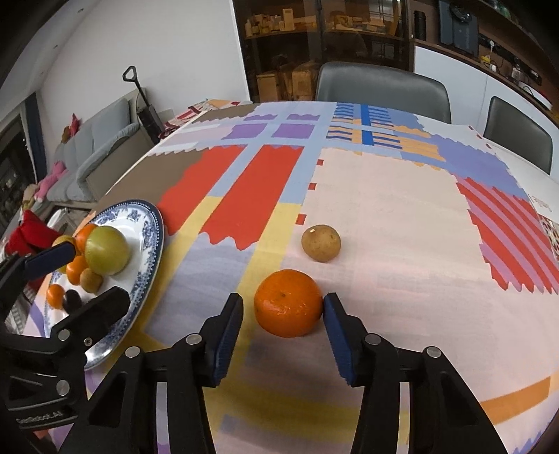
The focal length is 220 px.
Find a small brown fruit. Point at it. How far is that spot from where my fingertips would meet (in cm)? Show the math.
Where the fingertips would meet: pixel (284, 300), depth ≈ 12.9 cm
Small brown fruit: pixel (321, 242), depth ≈ 14.2 cm
Forward = object depth - fingertip depth = 14.2 - 12.9 = 1.3 cm
Right of the fingertips ≈ 2.4 cm
Down from the fingertips ≈ -3.5 cm
Total distance = √(forward² + right² + down²) = √(1.3² + 2.4² + (-3.5)²) = 4.4 cm
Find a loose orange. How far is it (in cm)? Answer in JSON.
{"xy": [288, 301], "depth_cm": 10.7}
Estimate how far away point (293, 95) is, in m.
1.017
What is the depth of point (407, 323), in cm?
11.9
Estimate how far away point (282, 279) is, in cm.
11.6
